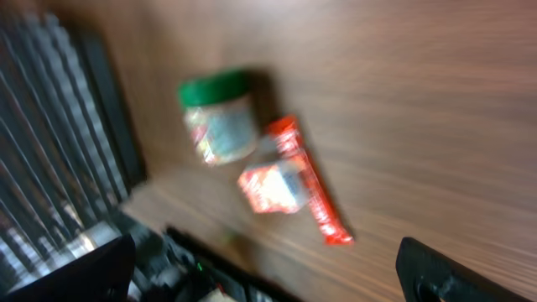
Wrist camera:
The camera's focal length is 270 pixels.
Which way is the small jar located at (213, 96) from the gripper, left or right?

left

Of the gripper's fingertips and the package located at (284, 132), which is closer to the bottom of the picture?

The gripper's fingertips

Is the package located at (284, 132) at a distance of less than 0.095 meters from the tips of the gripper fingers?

No

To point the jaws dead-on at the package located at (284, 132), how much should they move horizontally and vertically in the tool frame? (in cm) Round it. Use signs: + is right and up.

2, -3

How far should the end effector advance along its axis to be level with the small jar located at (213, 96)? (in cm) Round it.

17

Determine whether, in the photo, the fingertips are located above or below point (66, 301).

Above

